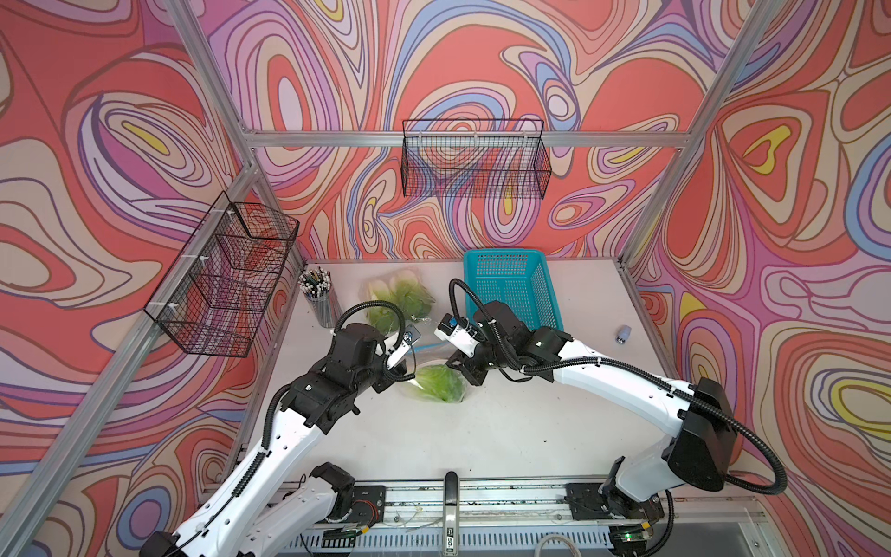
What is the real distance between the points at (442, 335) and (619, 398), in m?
0.33
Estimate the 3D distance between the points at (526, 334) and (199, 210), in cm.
75.8
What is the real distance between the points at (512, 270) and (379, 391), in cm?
66.2
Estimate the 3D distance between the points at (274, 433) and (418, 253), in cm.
86.1
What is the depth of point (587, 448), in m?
0.83
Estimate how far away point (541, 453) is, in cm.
83.3
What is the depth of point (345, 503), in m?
0.66
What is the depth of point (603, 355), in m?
0.52
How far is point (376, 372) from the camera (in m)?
0.62
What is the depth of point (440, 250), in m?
1.24
